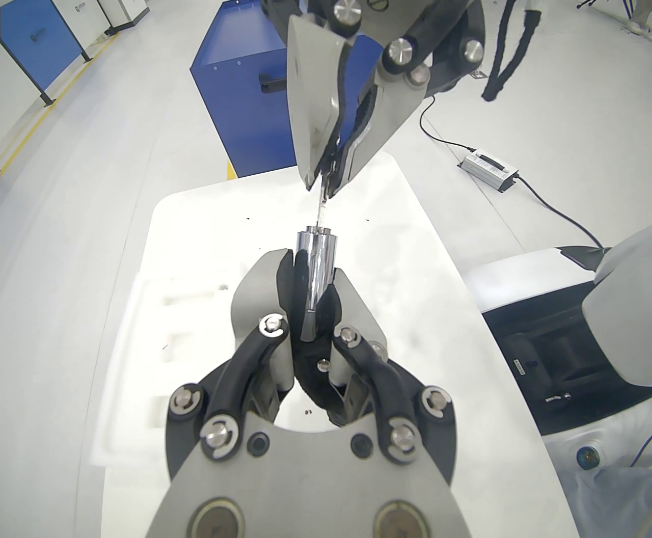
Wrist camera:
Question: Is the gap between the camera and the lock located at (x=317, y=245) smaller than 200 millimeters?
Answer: Yes.

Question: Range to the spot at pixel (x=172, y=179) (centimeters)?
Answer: Roughly 161.8 centimeters.

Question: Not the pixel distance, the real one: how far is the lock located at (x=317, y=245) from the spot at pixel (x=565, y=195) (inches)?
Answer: Roughly 70.9 inches.

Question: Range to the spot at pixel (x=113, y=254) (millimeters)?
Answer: Roughly 1349 millimeters.

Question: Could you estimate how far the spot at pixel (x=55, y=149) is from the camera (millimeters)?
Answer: Roughly 2114 millimeters.

